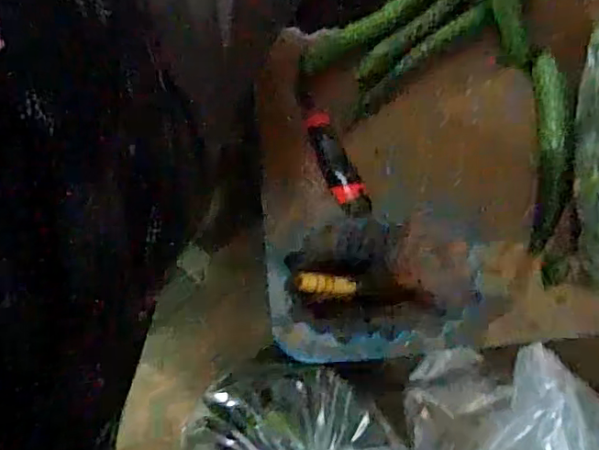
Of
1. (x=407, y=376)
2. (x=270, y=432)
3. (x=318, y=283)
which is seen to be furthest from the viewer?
(x=407, y=376)

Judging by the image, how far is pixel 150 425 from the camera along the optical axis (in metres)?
0.752

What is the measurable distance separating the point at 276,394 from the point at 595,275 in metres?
0.403

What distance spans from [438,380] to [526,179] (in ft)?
0.995

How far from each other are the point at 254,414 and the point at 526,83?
1.763 ft

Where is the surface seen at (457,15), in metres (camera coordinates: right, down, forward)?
(0.208, -0.277, 0.713)

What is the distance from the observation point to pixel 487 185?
0.685 m

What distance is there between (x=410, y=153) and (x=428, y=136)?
34 mm

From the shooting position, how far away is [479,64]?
0.706 m

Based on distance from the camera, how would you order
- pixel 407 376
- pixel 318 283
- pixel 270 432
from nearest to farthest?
pixel 270 432 → pixel 318 283 → pixel 407 376

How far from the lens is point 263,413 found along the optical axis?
637 mm

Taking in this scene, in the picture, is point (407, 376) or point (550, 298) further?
point (407, 376)

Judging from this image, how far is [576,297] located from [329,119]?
36.6cm

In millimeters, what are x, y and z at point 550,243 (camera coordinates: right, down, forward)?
(307, 23, 665)

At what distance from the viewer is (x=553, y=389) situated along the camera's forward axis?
0.546 meters

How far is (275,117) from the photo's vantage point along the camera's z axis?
0.669 m

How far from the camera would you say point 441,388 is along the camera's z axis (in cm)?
76.3

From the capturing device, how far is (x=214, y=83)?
0.649 metres

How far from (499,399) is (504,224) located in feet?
0.823

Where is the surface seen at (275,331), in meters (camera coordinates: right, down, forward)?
(-0.029, 0.127, 0.642)

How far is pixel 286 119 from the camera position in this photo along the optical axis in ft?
2.204

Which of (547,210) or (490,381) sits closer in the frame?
(547,210)
